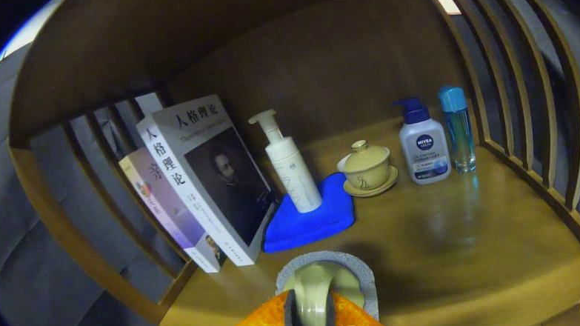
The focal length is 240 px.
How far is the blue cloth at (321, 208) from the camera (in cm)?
34.8
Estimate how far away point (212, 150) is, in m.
0.315
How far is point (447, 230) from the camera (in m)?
0.238
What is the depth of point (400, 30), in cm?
27.3
